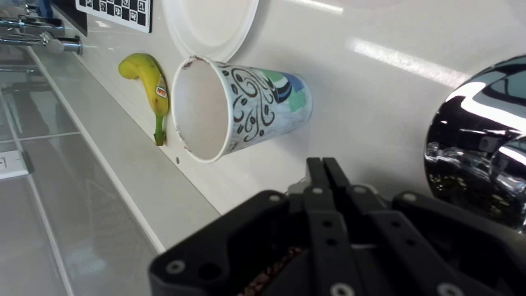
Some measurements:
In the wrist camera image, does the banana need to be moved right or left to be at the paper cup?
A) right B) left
A
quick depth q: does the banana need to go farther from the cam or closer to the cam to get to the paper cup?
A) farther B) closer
B
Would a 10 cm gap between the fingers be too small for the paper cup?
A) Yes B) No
B
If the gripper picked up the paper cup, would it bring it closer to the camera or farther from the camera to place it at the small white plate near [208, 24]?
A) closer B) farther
B
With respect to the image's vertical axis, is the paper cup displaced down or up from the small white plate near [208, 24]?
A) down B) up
A
